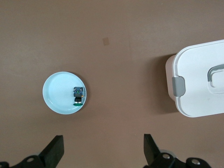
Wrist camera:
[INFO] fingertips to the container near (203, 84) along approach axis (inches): 11
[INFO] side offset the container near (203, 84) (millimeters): right by 300
